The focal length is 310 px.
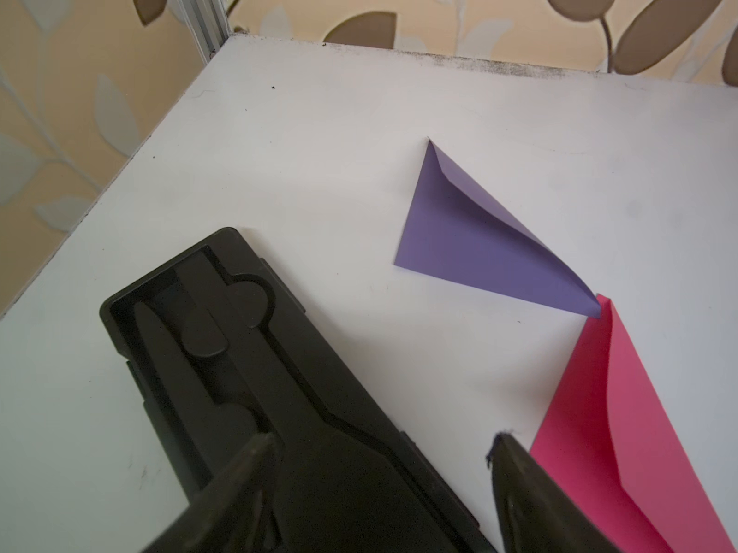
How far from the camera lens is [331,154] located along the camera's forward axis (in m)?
0.294

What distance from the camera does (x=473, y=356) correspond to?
0.631 feet

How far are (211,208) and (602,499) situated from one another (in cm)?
32.2

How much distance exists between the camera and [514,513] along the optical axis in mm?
78

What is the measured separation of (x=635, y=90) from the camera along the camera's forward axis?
0.338m

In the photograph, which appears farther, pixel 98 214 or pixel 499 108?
pixel 499 108

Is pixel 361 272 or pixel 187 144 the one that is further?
pixel 187 144

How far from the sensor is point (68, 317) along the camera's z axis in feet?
0.760

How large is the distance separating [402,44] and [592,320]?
0.391 metres

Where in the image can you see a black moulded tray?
[239,373]

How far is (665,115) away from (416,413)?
395mm

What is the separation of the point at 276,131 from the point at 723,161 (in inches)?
16.80

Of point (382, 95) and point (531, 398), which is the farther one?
point (382, 95)

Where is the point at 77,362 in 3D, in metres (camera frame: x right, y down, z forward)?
(-0.187, 0.052, 0.208)

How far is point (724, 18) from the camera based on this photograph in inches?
12.36

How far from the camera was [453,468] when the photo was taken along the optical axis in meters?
0.165

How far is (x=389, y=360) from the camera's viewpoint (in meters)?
0.192

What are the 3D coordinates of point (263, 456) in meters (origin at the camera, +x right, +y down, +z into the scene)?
(-0.029, 0.047, 0.088)
